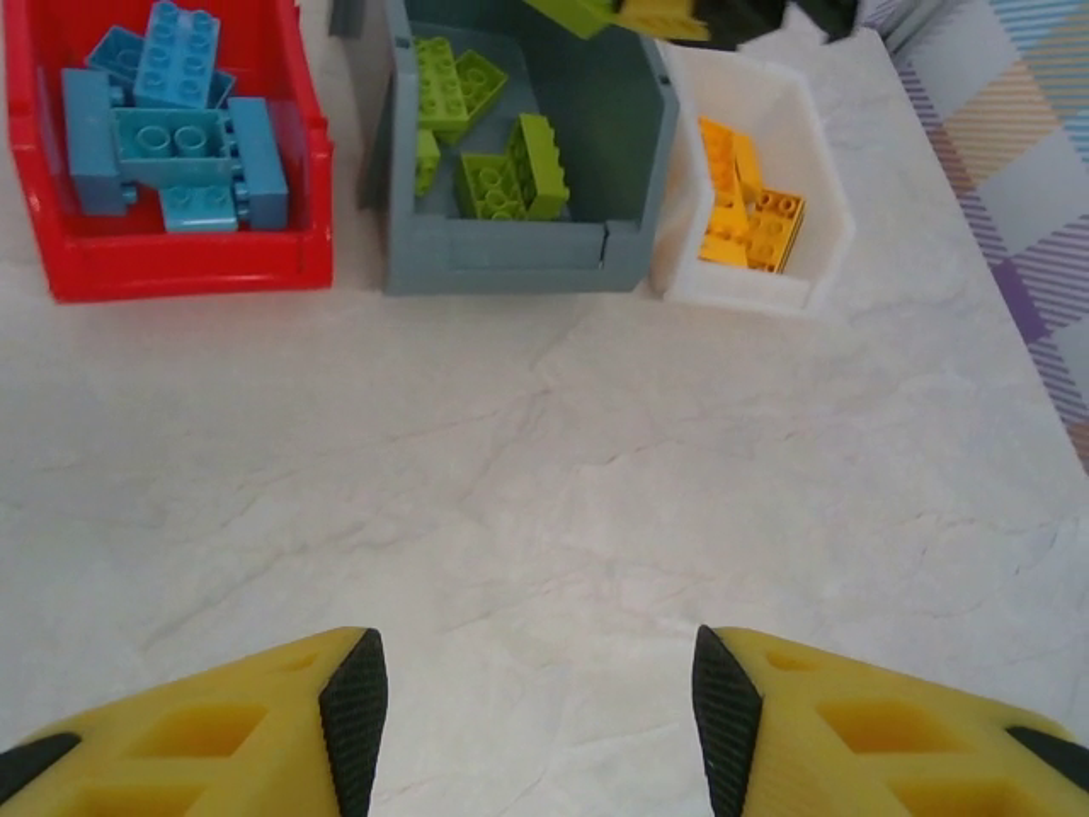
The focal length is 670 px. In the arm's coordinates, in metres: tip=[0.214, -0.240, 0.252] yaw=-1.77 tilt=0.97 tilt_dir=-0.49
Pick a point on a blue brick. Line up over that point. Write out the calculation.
Blue brick: at (176, 72)
Going straight down, the gripper lands at: (327, 716)
Gap right in the image: about -0.115 m
Gap up in the image: about 0.289 m
Image right, in the arm's axes = (cos(yaw), sin(yaw)) = (cos(-1.77), sin(-1.77)) = (-0.198, -0.980)
Image up, in the arm's axes = (-sin(yaw), cos(yaw)) = (0.980, -0.198)
Move = gap right * image right + gap up * image up = -0.115 * (-0.198, -0.980) + 0.289 * (0.980, -0.198) = (0.306, 0.055) m
Target = tip + move = (0.214, -0.240) + (0.306, 0.055) = (0.520, -0.185) m
Distance to move = sqrt(0.306^2 + 0.055^2) = 0.311 m
Lined up to begin with (within 0.02 m)? 0.311 >= 0.02, so no
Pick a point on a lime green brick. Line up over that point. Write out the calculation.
Lime green brick: at (429, 154)
Going straight down, the gripper lands at: (327, 716)
Gap right in the image: about 0.016 m
Gap up in the image: about 0.292 m
Image right, in the arm's axes = (cos(yaw), sin(yaw)) = (cos(-1.77), sin(-1.77)) = (-0.198, -0.980)
Image up, in the arm's axes = (-sin(yaw), cos(yaw)) = (0.980, -0.198)
Move = gap right * image right + gap up * image up = 0.016 * (-0.198, -0.980) + 0.292 * (0.980, -0.198) = (0.283, -0.073) m
Target = tip + move = (0.214, -0.240) + (0.283, -0.073) = (0.497, -0.313) m
Distance to move = sqrt(0.283^2 + (-0.073)^2) = 0.292 m
Lined up to begin with (within 0.02 m)? 0.292 >= 0.02, so no
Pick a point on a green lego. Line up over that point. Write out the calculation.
Green lego: at (444, 111)
Going straight down, the gripper lands at: (327, 716)
Gap right in the image: about 0.023 m
Gap up in the image: about 0.328 m
Image right, in the arm's axes = (cos(yaw), sin(yaw)) = (cos(-1.77), sin(-1.77)) = (-0.198, -0.980)
Image up, in the arm's axes = (-sin(yaw), cos(yaw)) = (0.980, -0.198)
Move = gap right * image right + gap up * image up = 0.023 * (-0.198, -0.980) + 0.328 * (0.980, -0.198) = (0.317, -0.087) m
Target = tip + move = (0.214, -0.240) + (0.317, -0.087) = (0.531, -0.327) m
Distance to move = sqrt(0.317^2 + (-0.087)^2) = 0.329 m
Lined up to begin with (within 0.02 m)? 0.329 >= 0.02, so no
